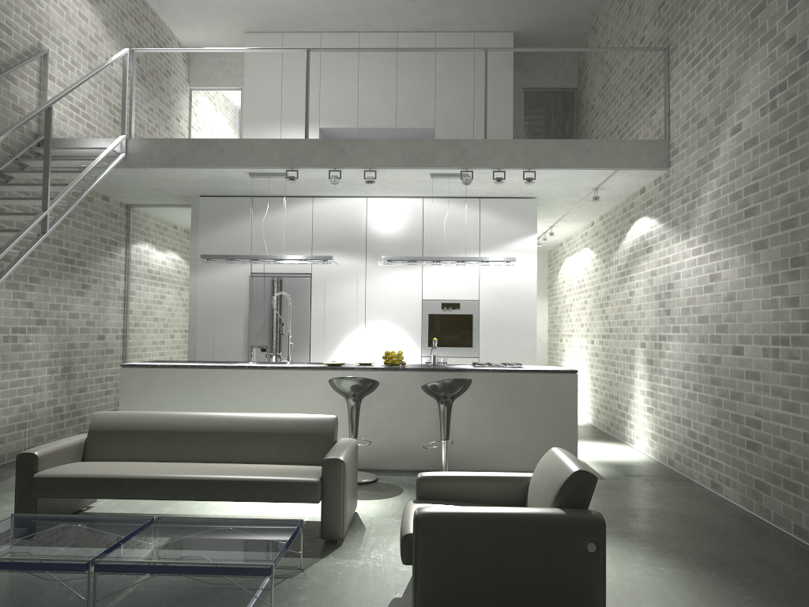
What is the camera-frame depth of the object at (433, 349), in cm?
728.2
